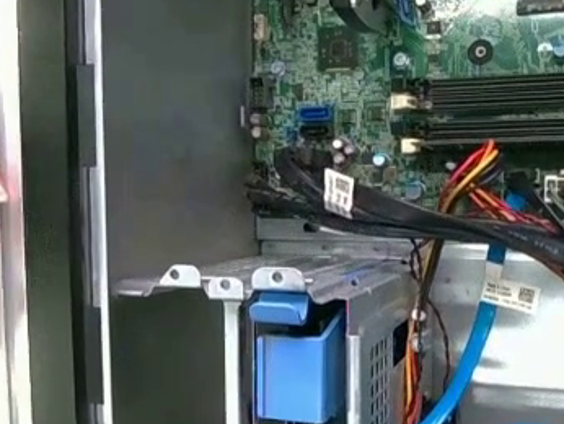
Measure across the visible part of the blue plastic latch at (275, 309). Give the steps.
Real size ≈ 1.7 cm
Opposite edges: (250, 309), (308, 309)
Apparent size = 308 - 250 = 58 px
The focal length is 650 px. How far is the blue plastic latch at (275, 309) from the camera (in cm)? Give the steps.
Depth = focal length * real size / apparent size = 650 * 1.7 / 58 = 19.1 cm
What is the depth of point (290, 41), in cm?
33.9
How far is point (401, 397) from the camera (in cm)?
26.9
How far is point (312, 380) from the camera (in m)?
0.196
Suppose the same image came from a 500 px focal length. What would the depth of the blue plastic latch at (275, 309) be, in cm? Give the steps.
Depth = focal length * real size / apparent size = 500 * 1.7 / 58 = 14.7 cm
